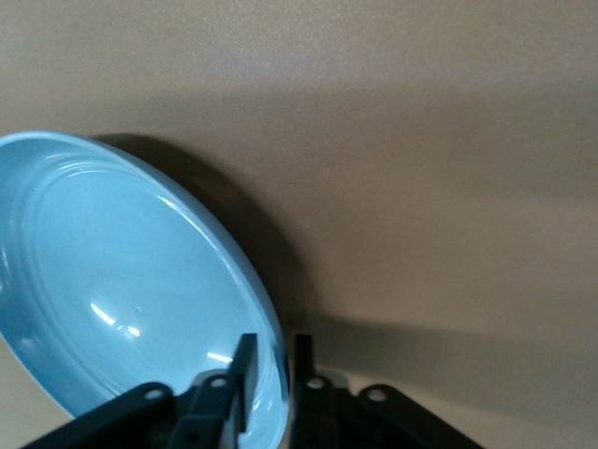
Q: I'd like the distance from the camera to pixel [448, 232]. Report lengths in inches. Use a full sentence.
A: Pixel [448, 232] has a depth from the camera of 5.0in.
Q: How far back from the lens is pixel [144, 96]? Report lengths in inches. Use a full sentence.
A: Pixel [144, 96] lies at roughly 5.9in from the camera.
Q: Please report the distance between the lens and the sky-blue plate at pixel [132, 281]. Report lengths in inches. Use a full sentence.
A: In camera coordinates, the sky-blue plate at pixel [132, 281] has a depth of 7.5in.
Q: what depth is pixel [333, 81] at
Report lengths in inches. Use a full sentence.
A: Relative to the camera, pixel [333, 81] sits at a depth of 4.7in.
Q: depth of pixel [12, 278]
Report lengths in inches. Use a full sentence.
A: Pixel [12, 278] has a depth from the camera of 8.7in.
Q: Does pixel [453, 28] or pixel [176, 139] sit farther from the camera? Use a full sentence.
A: Of pixel [453, 28] and pixel [176, 139], the one sitting further away is pixel [176, 139].
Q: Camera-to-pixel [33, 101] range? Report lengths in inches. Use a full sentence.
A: The distance between the lens and pixel [33, 101] is 6.9in.
